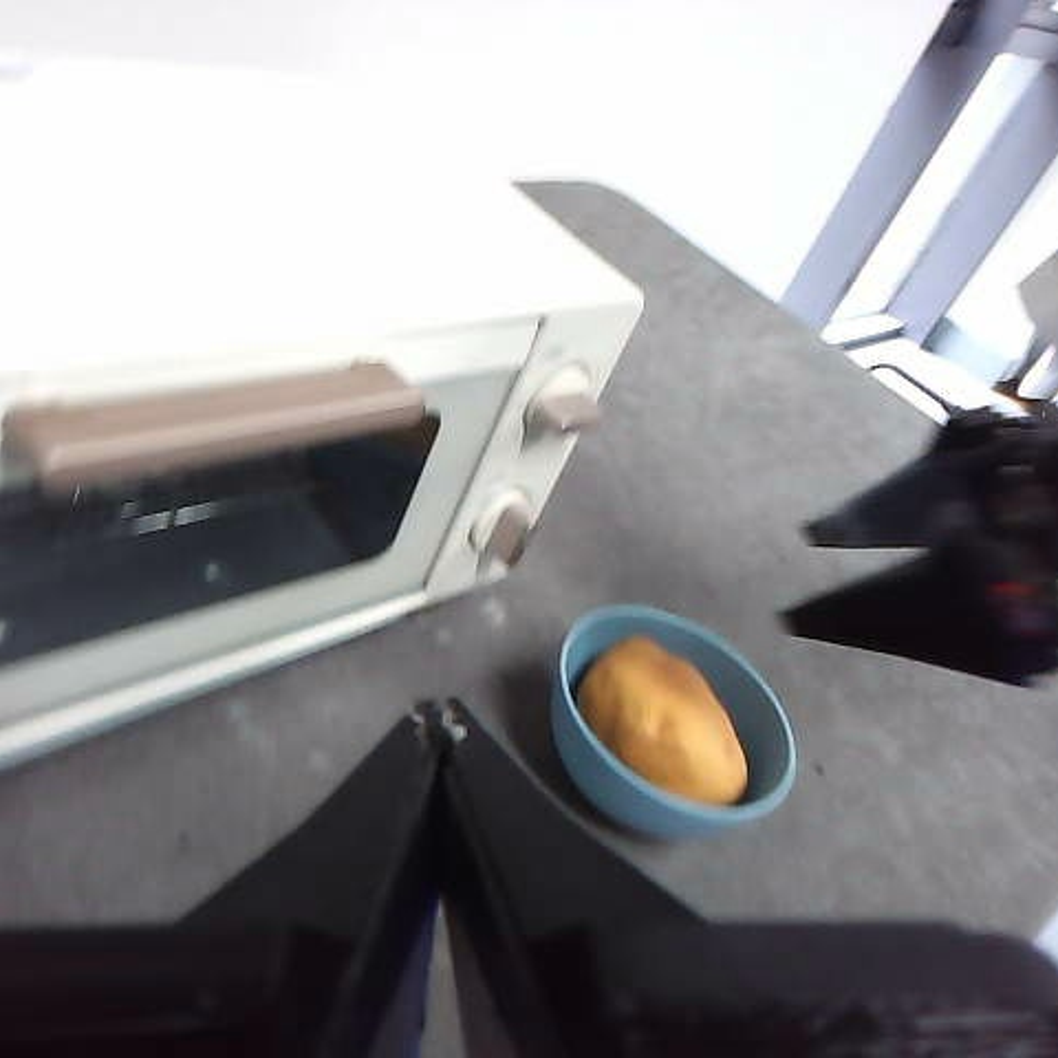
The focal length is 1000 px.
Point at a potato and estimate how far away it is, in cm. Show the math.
Location: (649, 704)
Edge pixels: (601, 656), (740, 795)
Span in the image = √((740 − 601)² + (795 − 656)²) = 197 px
Real span ≈ 9.0 cm
Distance = focal length × real span ÷ span in the image = 1000 × 9.0 ÷ 197 = 45.7 cm
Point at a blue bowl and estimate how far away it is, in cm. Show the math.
Location: (609, 783)
Edge pixels: (569, 632), (756, 819)
Span in the image = √((756 − 569)² + (819 − 632)²) = 264 px
Real span ≈ 12.1 cm
Distance = focal length × real span ÷ span in the image = 1000 × 12.1 ÷ 264 = 45.8 cm
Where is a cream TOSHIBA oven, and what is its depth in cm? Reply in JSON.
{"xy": [139, 380], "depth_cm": 30.4}
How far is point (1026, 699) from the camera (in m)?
0.677
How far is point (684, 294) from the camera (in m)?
1.023
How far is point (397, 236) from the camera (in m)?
0.407
